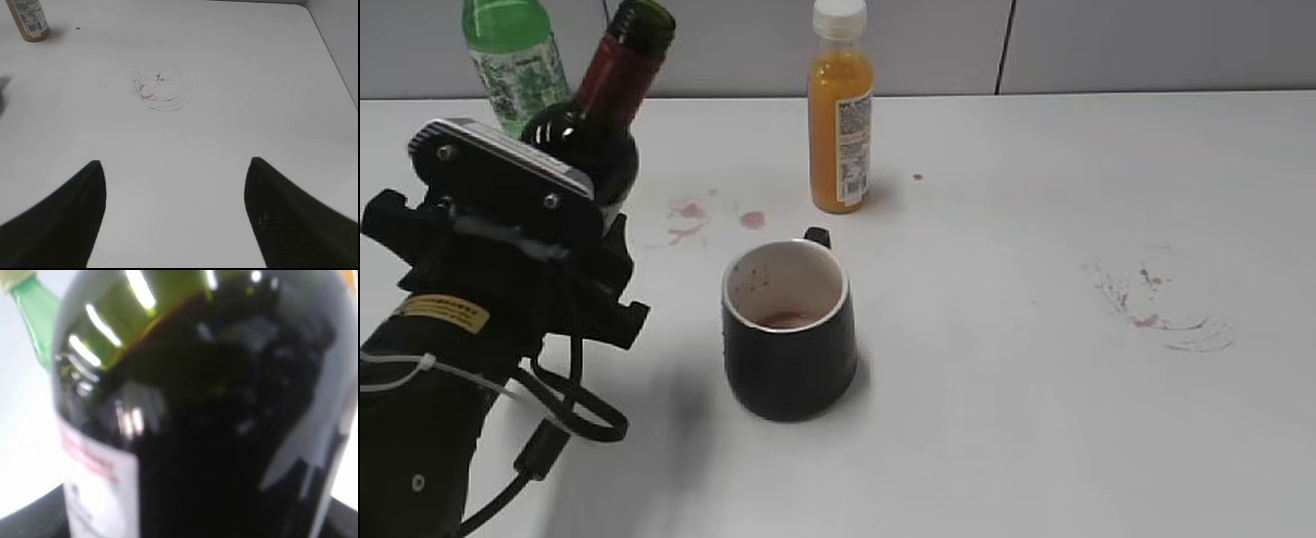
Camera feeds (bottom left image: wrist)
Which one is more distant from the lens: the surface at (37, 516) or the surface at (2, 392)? surface at (2, 392)
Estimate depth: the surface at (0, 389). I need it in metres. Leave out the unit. 0.432
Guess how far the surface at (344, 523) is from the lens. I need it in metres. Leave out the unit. 0.067
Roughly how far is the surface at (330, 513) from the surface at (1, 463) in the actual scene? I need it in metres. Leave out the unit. 0.508
